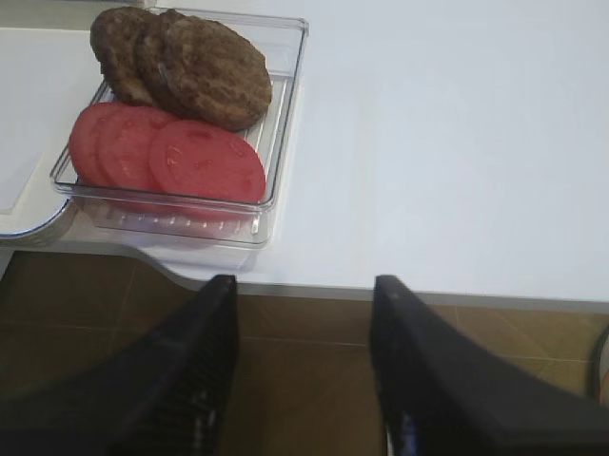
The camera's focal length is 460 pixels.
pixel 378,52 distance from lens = 431 mm.
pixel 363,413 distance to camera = 1061 mm.
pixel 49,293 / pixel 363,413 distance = 846 mm.
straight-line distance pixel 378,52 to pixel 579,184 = 205 mm.
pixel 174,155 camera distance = 301 mm.
